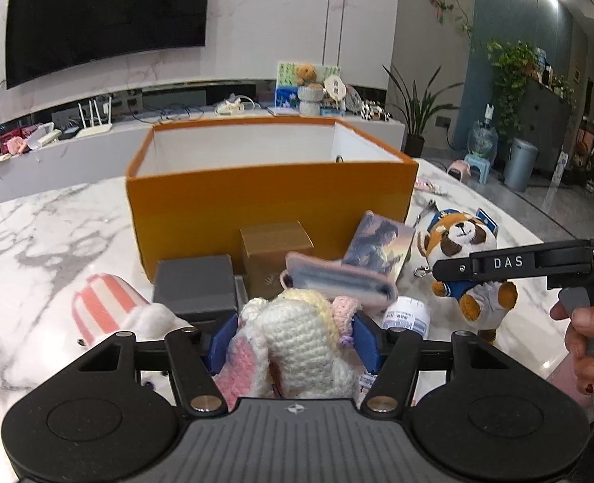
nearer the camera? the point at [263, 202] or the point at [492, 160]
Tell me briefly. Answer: The point at [263, 202] is closer.
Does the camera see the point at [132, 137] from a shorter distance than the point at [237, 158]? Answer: No
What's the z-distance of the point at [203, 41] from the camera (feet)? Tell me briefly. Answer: That's 4.0 feet.
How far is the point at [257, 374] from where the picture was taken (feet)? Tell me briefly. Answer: Approximately 0.3 feet.
